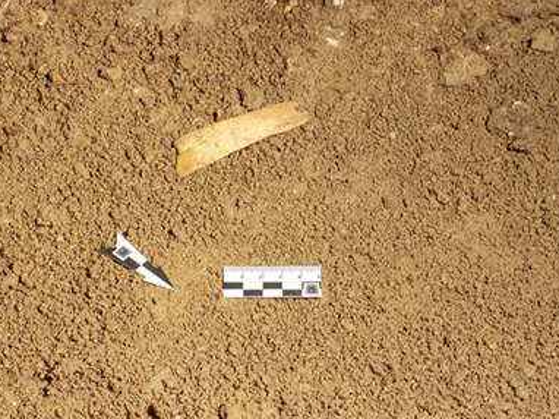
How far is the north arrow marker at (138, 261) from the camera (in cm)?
225.6
